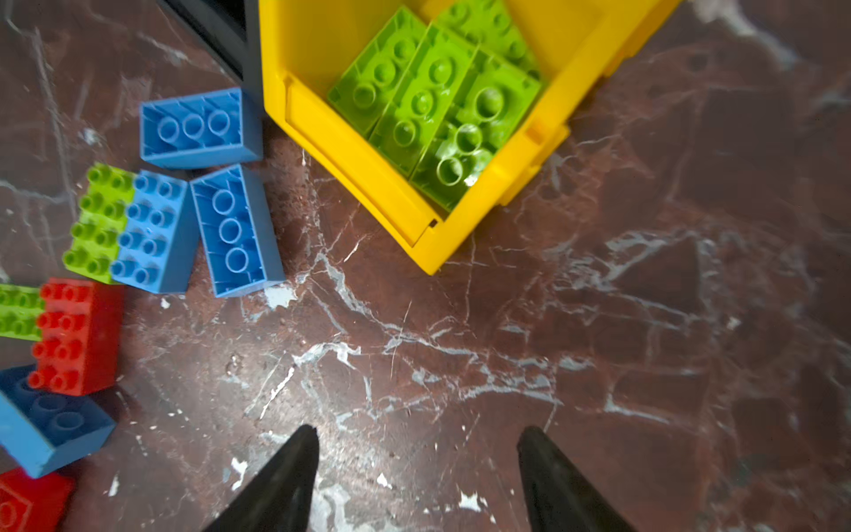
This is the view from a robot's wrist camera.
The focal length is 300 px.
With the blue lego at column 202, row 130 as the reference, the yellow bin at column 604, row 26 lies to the right in the picture.
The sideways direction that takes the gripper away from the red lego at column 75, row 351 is right.
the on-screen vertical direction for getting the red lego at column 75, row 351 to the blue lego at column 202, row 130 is up
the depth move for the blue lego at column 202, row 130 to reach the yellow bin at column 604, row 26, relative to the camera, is closer
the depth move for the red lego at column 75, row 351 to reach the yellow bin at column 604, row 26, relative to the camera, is closer
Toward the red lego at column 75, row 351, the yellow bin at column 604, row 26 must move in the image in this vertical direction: down.
